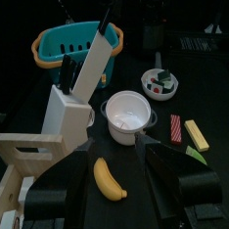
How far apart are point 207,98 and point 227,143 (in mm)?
134

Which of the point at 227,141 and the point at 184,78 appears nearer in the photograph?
the point at 227,141

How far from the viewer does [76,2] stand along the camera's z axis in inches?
28.89

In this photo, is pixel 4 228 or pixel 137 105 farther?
pixel 137 105

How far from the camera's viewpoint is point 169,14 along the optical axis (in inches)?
28.68

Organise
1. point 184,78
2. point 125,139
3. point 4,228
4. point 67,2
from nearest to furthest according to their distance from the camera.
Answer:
point 4,228 < point 125,139 < point 184,78 < point 67,2

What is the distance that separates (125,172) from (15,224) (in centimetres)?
21.7

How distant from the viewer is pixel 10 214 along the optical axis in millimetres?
245

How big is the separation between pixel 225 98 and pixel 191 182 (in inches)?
20.38

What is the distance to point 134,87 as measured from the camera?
1.706ft

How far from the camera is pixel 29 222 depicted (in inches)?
2.65

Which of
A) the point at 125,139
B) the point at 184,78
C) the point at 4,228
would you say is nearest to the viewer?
the point at 4,228

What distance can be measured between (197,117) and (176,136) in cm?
9.8

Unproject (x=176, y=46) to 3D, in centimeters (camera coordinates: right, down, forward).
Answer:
(26.9, -22.1, 66.9)

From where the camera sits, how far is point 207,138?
1.302ft

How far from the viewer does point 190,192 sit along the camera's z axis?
2.81 inches

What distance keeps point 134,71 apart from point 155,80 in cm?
10.7

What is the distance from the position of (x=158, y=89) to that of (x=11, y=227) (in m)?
0.425

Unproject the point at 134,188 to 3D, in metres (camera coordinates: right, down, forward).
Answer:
(0.043, 0.119, 0.327)

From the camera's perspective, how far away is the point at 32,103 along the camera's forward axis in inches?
19.27

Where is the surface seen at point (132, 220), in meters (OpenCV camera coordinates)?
(0.035, 0.153, 0.291)

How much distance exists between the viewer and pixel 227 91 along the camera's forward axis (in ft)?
1.638

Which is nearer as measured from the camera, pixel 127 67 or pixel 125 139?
pixel 125 139
